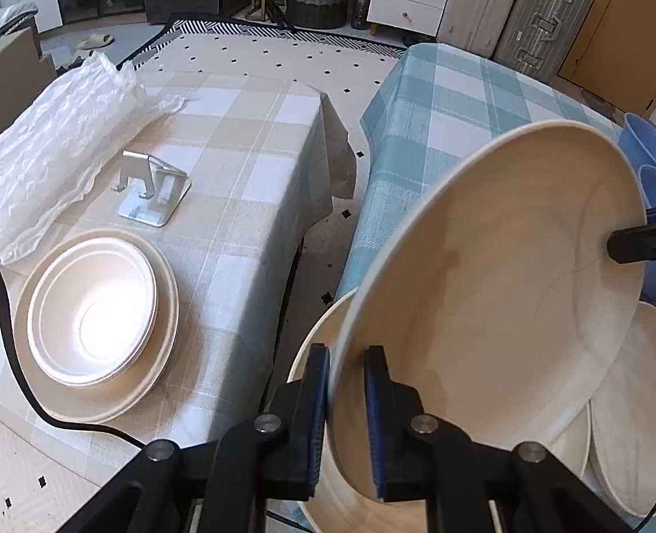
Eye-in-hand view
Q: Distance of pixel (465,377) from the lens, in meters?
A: 0.157 metres
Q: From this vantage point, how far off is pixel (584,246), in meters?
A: 0.150 metres
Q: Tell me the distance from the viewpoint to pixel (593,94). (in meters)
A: 1.931 metres
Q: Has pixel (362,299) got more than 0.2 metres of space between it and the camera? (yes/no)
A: No
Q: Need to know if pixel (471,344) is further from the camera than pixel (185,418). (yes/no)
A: No
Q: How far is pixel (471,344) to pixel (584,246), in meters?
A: 0.084 metres
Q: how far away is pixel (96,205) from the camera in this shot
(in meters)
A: 0.403 metres
